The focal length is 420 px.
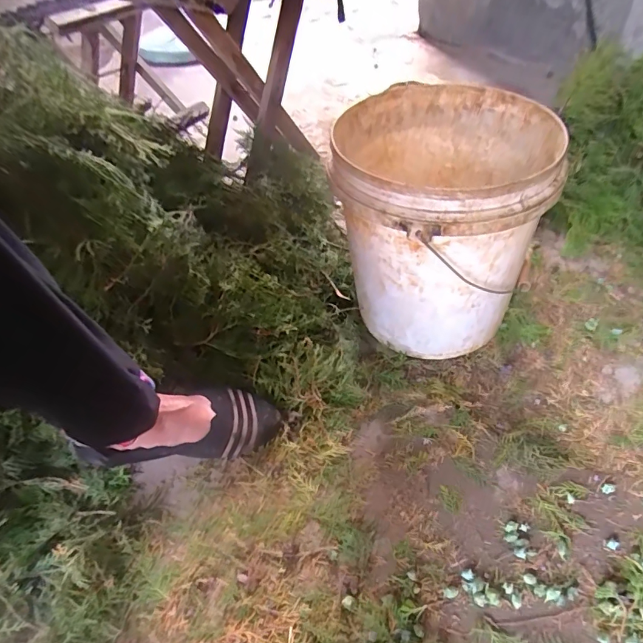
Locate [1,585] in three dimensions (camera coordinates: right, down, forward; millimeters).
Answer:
(-304, 257, 424)

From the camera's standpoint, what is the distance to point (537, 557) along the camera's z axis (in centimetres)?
36.4

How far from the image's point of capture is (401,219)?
42.0 centimetres

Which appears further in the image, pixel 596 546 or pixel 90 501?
pixel 90 501

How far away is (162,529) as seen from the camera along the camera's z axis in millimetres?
462

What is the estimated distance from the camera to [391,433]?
50.0 centimetres

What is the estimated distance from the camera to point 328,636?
352 millimetres

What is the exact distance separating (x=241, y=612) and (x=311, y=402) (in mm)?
239

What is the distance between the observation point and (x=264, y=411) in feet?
1.692

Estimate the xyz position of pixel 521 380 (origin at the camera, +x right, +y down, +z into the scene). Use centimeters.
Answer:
(27.7, 8.1, 53.8)

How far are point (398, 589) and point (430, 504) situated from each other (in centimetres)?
9.3

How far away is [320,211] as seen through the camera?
0.792 metres

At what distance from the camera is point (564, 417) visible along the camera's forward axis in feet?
1.591

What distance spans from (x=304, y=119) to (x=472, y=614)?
1.239 meters

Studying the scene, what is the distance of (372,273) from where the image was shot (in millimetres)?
526

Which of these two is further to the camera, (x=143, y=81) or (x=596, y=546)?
(x=143, y=81)

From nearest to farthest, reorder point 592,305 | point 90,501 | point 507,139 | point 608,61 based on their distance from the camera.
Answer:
point 90,501, point 507,139, point 592,305, point 608,61

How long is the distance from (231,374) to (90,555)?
0.783 feet

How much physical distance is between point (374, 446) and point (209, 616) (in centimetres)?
24.1

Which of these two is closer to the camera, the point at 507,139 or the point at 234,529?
the point at 234,529

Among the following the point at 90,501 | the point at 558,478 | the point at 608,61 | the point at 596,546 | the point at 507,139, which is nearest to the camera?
the point at 596,546

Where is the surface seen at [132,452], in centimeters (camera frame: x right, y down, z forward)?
(-20.6, 14.9, 48.6)

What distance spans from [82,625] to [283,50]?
93.0cm
